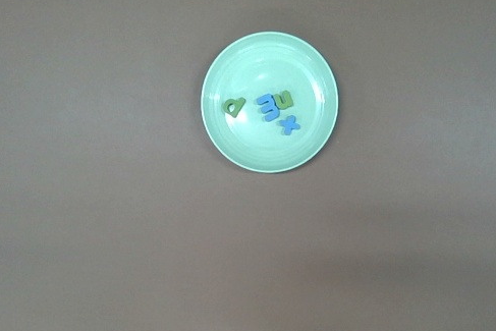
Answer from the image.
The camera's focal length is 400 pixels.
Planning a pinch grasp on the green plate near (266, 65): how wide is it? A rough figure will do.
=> Roughly 20 cm.
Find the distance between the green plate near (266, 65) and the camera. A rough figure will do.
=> Close to 58 cm.
